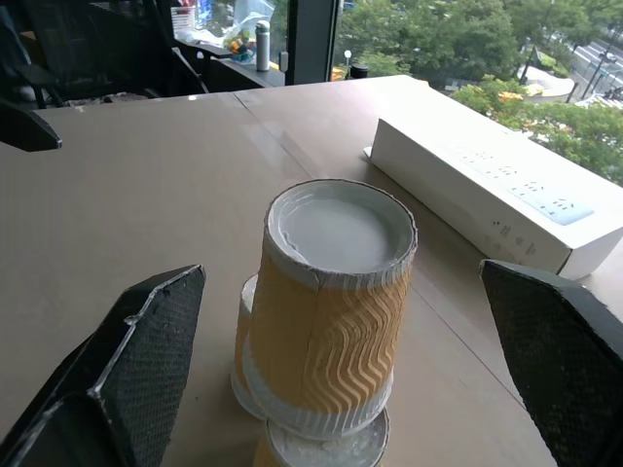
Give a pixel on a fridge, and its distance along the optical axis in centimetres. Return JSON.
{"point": null, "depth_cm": null}
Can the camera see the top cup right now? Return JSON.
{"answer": true}
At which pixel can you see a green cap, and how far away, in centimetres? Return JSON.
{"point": null, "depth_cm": null}
